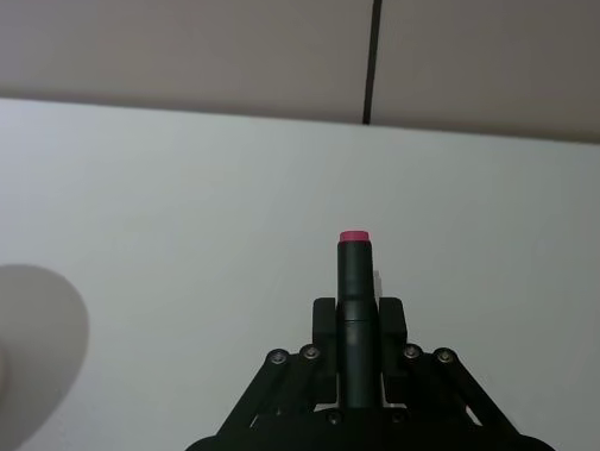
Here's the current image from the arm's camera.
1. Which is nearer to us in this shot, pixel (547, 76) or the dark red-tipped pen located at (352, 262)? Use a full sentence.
Out of pixel (547, 76) and the dark red-tipped pen located at (352, 262), closest to the camera is the dark red-tipped pen located at (352, 262).
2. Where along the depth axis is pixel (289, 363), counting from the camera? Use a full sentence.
The camera sees pixel (289, 363) at a depth of 145 mm.
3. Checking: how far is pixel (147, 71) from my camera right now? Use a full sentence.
In camera coordinates, pixel (147, 71) has a depth of 290 mm.
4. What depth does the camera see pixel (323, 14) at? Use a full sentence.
From the lens, pixel (323, 14) is about 241 mm away.
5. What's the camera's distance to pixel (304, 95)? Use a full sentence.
The distance between the lens and pixel (304, 95) is 288 mm.
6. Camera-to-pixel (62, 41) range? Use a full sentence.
The distance between the lens and pixel (62, 41) is 280 mm.
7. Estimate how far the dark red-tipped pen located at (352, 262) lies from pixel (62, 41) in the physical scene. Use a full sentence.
Going straight from pixel (62, 41) to the dark red-tipped pen located at (352, 262) covers 230 mm.
